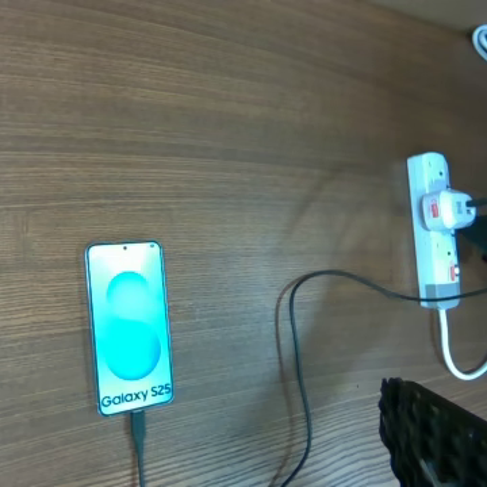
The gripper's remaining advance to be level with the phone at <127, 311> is 24.8 centimeters.
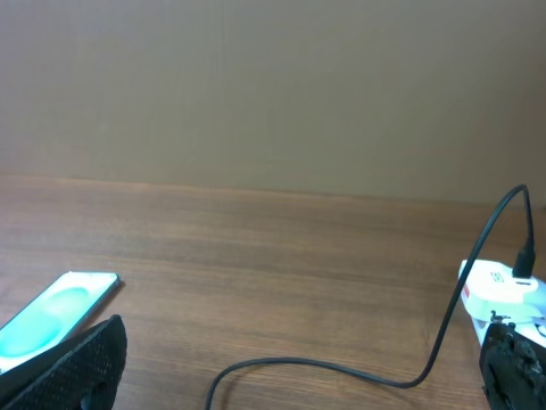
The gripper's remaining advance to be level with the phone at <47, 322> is 19.4 centimeters.
